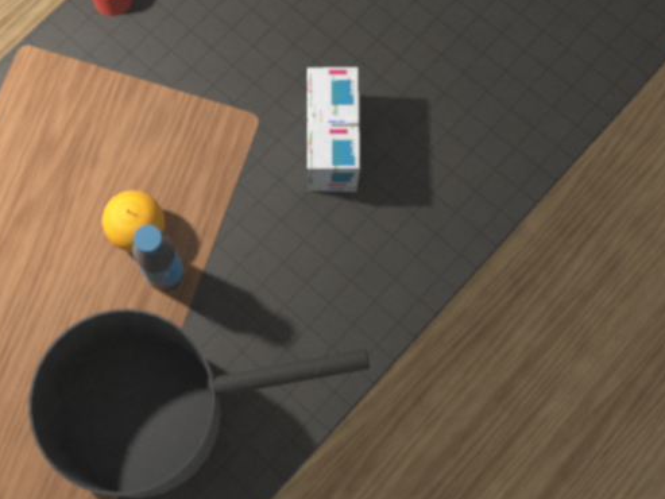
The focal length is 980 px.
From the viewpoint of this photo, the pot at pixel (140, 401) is 1141 mm away.
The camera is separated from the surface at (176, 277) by 1154 mm.
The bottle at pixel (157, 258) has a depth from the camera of 1075 mm.
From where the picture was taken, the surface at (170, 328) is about 1085 mm away.
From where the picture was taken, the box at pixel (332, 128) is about 1171 mm away.
